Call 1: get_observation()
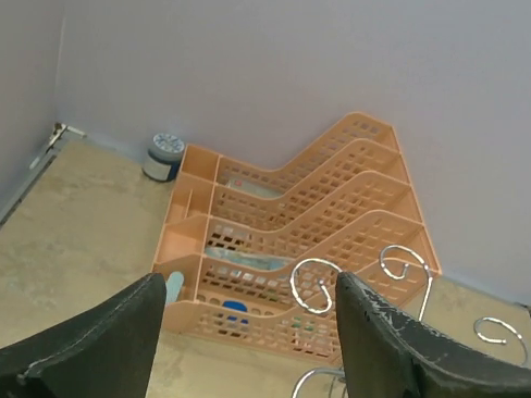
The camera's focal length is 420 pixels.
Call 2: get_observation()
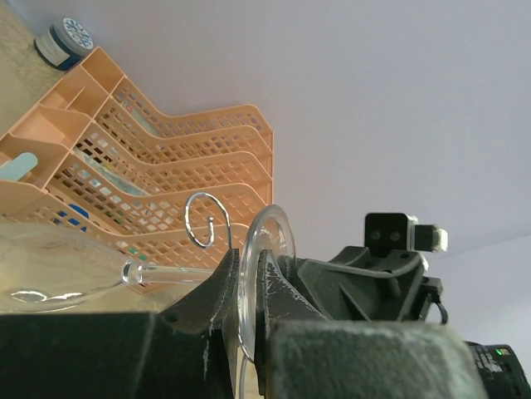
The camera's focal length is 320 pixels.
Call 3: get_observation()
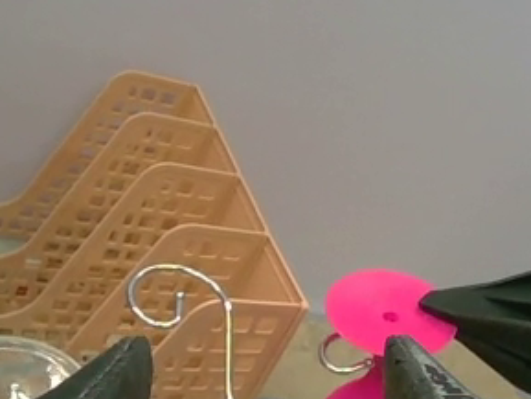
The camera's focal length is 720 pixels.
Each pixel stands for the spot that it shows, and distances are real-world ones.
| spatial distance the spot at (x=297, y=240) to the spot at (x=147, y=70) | 30.1cm |
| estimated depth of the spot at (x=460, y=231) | 97.8cm |
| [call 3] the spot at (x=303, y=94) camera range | 79.3cm |
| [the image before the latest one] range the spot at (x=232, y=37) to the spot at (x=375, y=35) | 26.3cm |
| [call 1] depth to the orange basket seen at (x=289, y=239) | 70.8cm |
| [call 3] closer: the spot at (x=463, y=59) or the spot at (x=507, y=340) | The spot at (x=507, y=340) |
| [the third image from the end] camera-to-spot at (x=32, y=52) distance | 62.0cm |
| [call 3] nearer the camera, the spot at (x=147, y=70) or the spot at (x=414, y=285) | The spot at (x=414, y=285) |
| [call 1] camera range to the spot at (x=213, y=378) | 58.7cm |
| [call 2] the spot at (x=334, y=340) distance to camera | 3.1cm |
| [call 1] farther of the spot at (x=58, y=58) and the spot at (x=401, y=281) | The spot at (x=58, y=58) |
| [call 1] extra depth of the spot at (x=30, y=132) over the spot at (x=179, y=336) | 10.3cm |
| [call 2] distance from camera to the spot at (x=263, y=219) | 15.0cm |
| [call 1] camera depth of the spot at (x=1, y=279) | 56.6cm |
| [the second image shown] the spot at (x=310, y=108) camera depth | 67.9cm |
